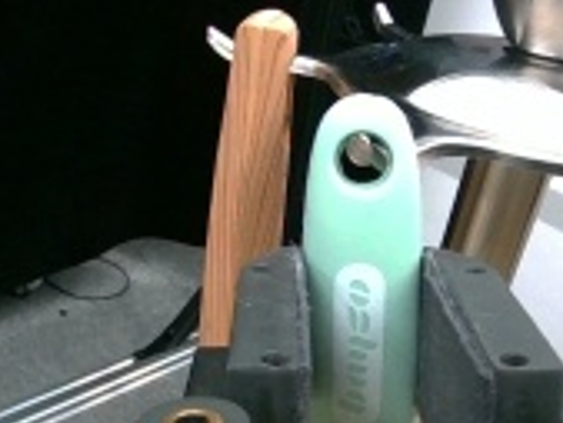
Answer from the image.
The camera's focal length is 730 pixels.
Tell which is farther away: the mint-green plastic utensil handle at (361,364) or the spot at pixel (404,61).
the spot at pixel (404,61)
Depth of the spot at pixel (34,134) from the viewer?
55.6 inches
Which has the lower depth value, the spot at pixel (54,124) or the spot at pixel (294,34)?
the spot at pixel (294,34)
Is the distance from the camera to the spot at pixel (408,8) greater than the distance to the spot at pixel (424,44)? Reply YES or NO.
YES
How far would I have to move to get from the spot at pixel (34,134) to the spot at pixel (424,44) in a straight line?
53.3 inches
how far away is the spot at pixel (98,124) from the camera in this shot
59.8 inches
